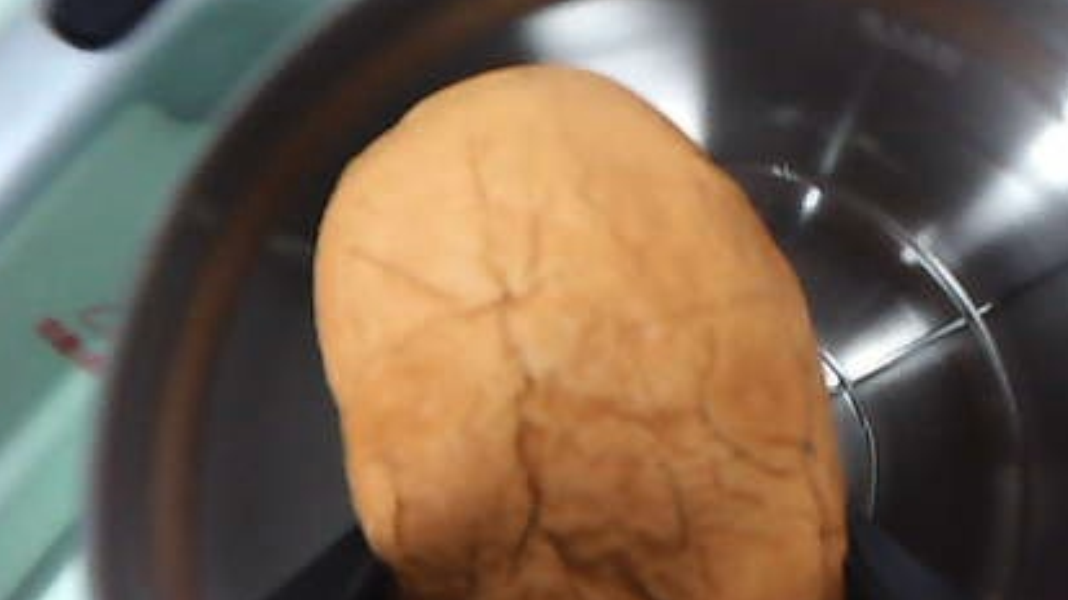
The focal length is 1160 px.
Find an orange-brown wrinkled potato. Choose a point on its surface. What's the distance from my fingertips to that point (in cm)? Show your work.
Where the fingertips would meet: pixel (619, 552), depth ≈ 12.3 cm
Orange-brown wrinkled potato: pixel (590, 484), depth ≈ 10.3 cm
Forward = object depth - fingertip depth = 10.3 - 12.3 = -2.0 cm
Right of the fingertips ≈ -0.3 cm
Down from the fingertips ≈ -1.1 cm
Distance = √(forward² + right² + down²) = √((-2.0)² + (-0.3)² + (-1.1)²) = 2.3 cm
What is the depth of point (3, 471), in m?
0.204
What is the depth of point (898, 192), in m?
0.185
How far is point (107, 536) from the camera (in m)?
0.145
